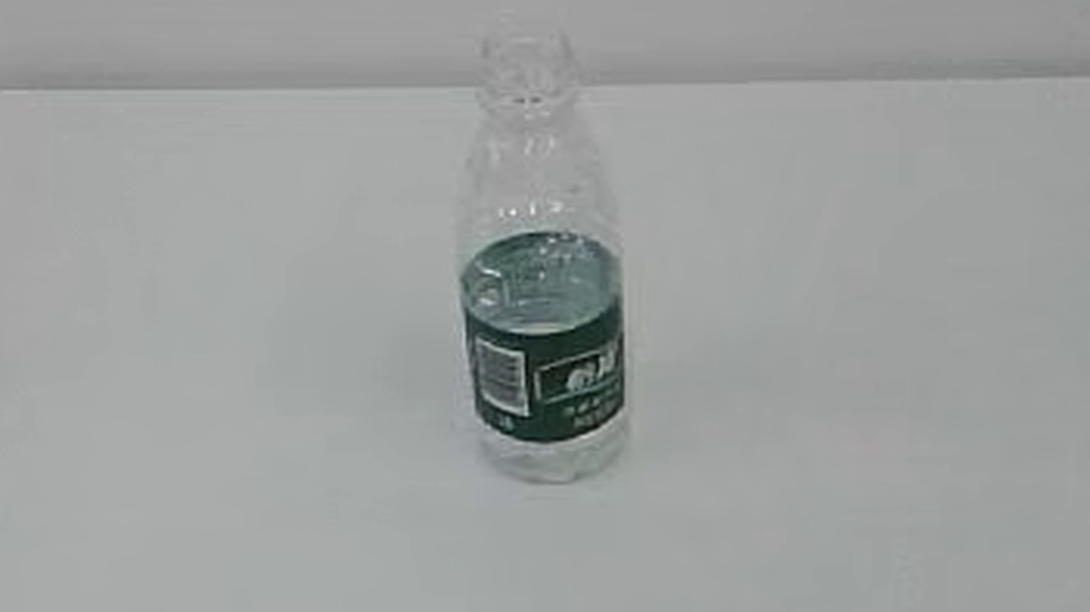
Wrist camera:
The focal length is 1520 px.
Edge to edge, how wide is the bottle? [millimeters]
Roughly 56 millimeters.
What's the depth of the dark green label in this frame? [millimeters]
Roughly 557 millimeters.
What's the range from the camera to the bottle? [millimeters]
Roughly 522 millimeters.
